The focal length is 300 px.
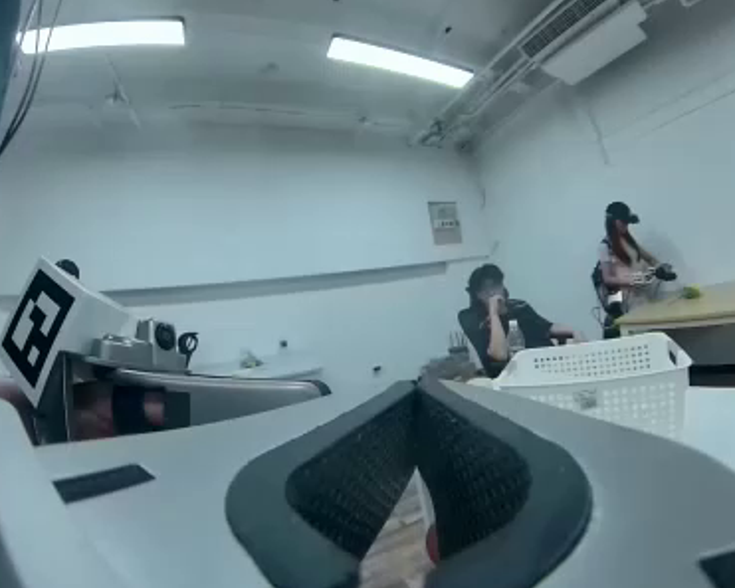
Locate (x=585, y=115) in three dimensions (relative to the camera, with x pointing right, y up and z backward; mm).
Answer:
(2110, 1689, -2116)

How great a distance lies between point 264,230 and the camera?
2.904 m

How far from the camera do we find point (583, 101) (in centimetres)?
208.2

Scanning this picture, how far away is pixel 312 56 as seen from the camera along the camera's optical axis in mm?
2210

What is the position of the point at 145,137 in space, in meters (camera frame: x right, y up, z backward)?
(-2.304, 1.441, -2.489)

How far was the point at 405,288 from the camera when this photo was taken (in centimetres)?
342.1

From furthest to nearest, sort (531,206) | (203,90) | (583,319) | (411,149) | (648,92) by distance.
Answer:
(411,149), (531,206), (583,319), (203,90), (648,92)

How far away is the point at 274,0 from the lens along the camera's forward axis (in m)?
1.600

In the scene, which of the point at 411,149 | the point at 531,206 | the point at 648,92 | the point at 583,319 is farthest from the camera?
the point at 411,149

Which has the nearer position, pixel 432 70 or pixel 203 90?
pixel 432 70

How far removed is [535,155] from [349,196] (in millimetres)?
2174

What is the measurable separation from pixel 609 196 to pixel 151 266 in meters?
4.304

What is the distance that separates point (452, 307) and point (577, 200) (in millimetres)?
1902

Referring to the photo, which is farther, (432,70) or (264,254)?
(264,254)

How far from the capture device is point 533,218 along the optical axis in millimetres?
3014

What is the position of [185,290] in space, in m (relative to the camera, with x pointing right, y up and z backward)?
(-1.712, -0.011, -2.710)

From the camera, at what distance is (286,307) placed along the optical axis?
3.010 meters

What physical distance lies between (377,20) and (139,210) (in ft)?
9.081

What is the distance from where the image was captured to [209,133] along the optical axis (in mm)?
2701

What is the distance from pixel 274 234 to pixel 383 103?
187.1 cm

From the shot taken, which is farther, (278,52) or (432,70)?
(278,52)

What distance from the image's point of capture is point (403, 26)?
1.952 m

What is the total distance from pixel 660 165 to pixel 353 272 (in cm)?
310.8
